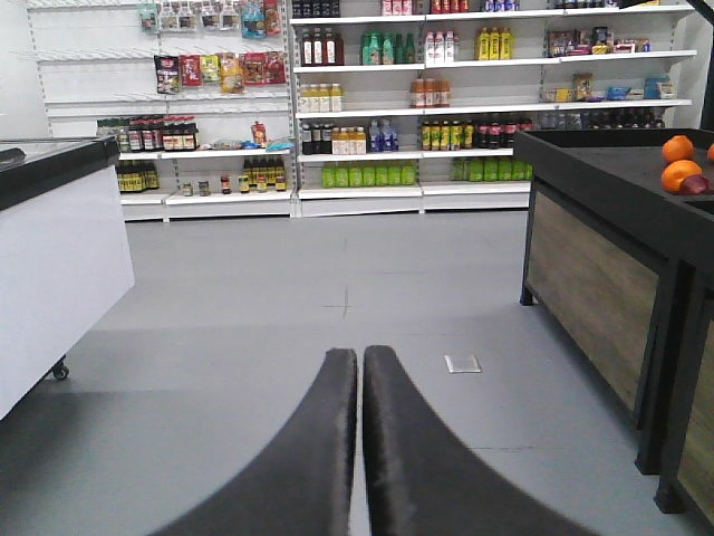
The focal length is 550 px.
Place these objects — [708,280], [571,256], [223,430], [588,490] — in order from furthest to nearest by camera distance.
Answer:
[571,256] > [223,430] > [588,490] > [708,280]

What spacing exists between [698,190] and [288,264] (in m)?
2.109

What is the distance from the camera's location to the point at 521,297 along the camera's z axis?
2.441m

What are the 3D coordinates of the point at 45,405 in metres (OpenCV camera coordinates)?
(-1.015, 0.516, 1.837)

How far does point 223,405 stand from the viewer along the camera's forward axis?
5.867 ft

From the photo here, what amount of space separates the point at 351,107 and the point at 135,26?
1.602 metres

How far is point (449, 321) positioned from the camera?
2.310 m

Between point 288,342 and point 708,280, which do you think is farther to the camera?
point 288,342

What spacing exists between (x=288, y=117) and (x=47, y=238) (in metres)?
2.860

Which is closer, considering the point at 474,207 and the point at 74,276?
the point at 74,276

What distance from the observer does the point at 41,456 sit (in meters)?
1.592

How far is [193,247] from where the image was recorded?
3.393m

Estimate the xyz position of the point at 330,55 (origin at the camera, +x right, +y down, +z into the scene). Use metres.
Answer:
(-0.156, -1.299, 3.711)

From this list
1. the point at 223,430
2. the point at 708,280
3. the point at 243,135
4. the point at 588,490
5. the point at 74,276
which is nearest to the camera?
the point at 708,280

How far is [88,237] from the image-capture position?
5.322 ft

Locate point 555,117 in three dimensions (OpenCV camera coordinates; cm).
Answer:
(143.9, -94.4, 398.2)

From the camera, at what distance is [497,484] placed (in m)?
0.070

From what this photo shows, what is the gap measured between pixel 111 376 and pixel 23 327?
0.753m

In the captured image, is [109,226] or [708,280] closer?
[708,280]

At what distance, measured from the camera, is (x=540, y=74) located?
3.963 metres

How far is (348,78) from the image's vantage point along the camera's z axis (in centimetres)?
399.4

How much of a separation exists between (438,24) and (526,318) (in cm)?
239.5

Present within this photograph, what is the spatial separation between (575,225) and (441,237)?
1.583 meters
